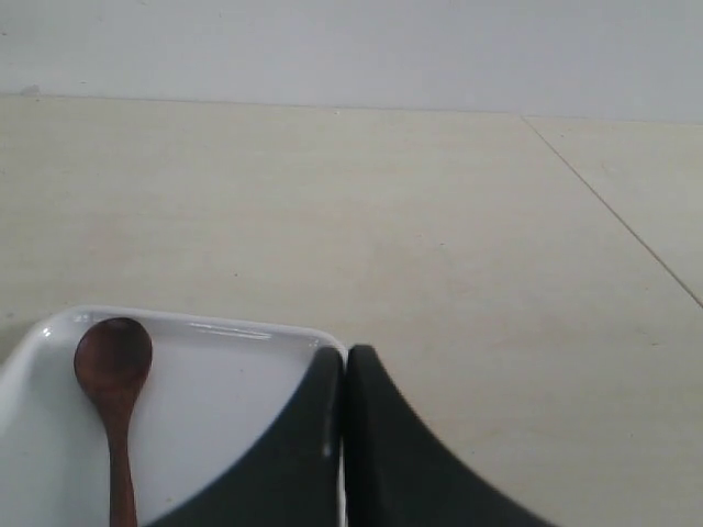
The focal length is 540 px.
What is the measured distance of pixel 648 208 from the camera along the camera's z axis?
1.790ft

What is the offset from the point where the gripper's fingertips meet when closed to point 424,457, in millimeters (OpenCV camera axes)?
(11, -2, -44)

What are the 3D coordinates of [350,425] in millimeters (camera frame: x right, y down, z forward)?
(0, 34, 100)

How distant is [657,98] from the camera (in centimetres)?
71.5

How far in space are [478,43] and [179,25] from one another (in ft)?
1.107

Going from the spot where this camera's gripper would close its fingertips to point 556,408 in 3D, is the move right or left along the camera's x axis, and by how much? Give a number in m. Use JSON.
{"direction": "right", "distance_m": 0.127}

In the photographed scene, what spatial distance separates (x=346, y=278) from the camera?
16.19 inches

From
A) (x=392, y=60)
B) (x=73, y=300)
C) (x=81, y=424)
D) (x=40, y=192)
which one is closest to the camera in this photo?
(x=81, y=424)

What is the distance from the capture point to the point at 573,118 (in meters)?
0.722

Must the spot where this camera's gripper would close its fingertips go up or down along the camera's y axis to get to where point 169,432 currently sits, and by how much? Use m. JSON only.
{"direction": "down", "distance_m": 0.072}

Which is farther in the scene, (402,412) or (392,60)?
(392,60)

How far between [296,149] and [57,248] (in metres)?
0.252

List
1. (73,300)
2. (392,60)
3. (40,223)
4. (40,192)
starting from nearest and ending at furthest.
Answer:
1. (73,300)
2. (40,223)
3. (40,192)
4. (392,60)

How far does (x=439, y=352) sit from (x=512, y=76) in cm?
43.9

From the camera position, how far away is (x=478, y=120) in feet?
2.252

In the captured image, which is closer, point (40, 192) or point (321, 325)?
point (321, 325)

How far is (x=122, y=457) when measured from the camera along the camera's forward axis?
0.280m

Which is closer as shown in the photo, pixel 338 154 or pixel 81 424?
pixel 81 424

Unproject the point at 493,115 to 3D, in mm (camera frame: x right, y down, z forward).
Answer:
(188, -161, 702)

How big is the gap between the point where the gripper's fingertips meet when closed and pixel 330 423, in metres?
0.036

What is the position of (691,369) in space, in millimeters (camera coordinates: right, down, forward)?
(232, 87, 370)

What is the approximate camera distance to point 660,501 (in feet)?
0.950

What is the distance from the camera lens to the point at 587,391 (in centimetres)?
34.5

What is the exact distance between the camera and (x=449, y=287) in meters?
0.415

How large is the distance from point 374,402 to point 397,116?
609 millimetres

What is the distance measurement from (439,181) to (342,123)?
0.156 m

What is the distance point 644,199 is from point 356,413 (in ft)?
1.835
